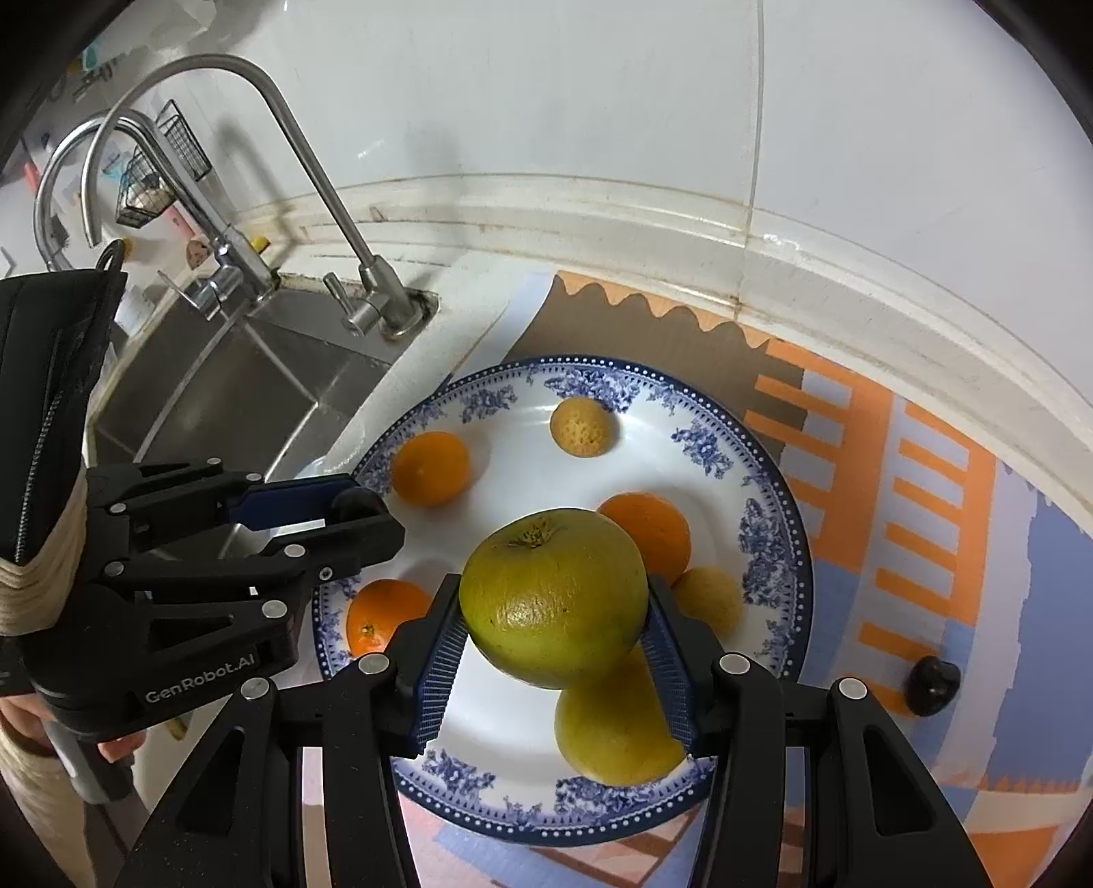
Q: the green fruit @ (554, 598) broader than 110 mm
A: No
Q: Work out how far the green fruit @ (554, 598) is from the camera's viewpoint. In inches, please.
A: 3.7
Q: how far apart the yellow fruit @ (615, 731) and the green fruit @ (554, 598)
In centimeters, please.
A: 4.9
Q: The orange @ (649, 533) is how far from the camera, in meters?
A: 0.139
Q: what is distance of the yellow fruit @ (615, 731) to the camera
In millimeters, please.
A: 103
